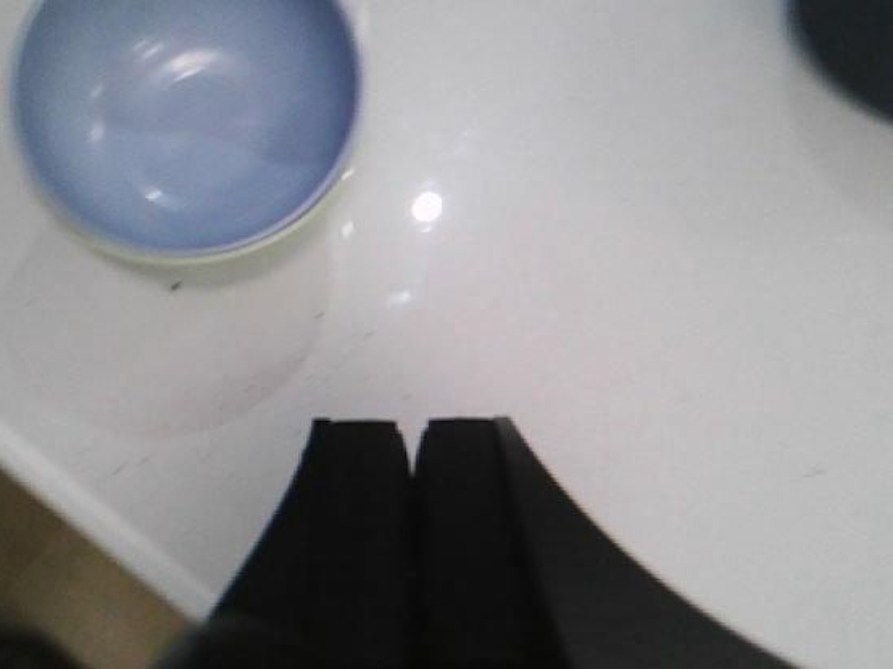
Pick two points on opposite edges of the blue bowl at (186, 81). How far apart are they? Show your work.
Physical size ≈ 13.1 cm
Edges: (13, 90), (358, 90)
Size in the image = 358 - 13 = 345 px
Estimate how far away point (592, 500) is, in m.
0.32
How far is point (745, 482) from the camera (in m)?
0.33
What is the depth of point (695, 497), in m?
0.33
